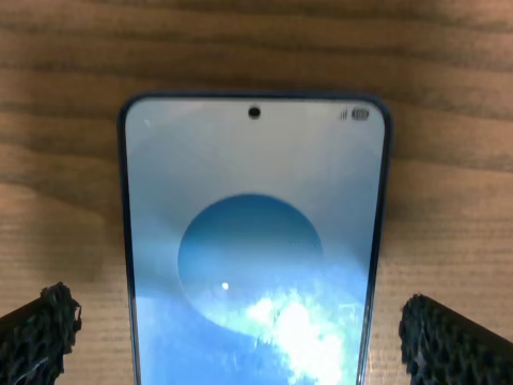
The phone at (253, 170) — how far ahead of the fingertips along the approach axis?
2.0 centimeters.

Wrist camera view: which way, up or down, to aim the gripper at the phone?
Up.

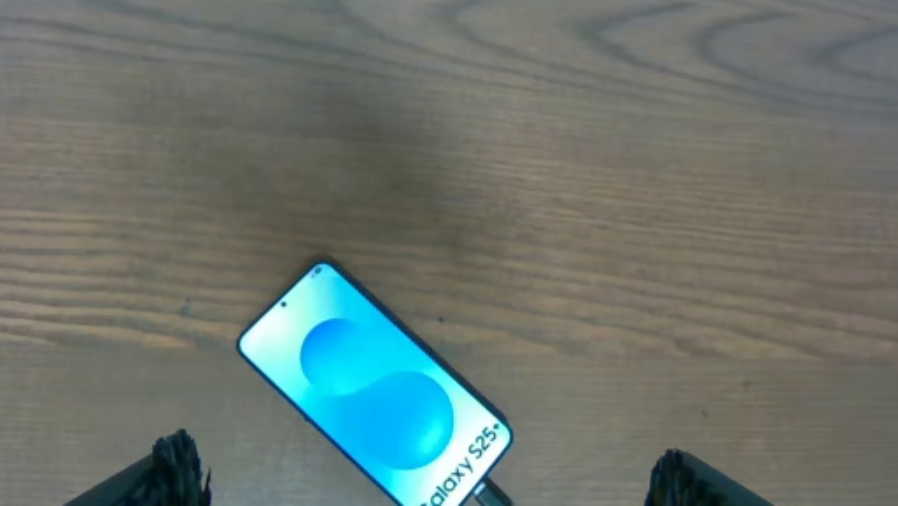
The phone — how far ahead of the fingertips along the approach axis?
18.7 centimeters.

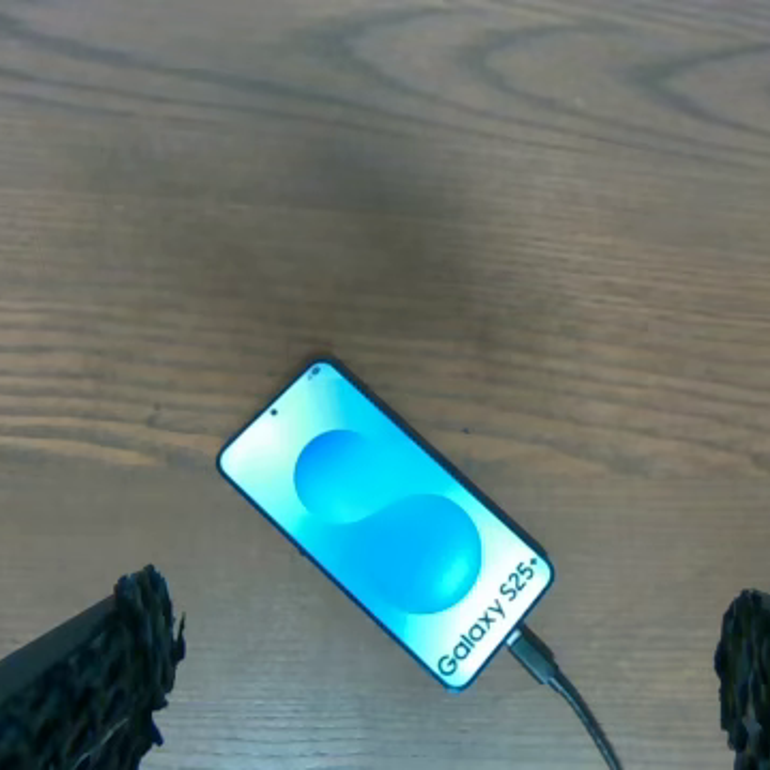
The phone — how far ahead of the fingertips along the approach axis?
18.7 centimeters.

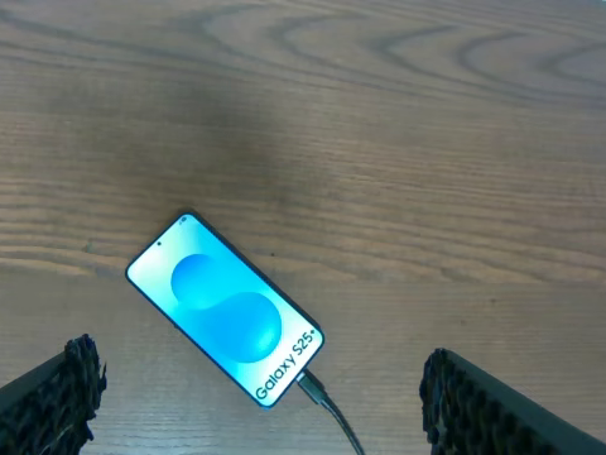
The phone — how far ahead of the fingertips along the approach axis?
18.7 centimeters.

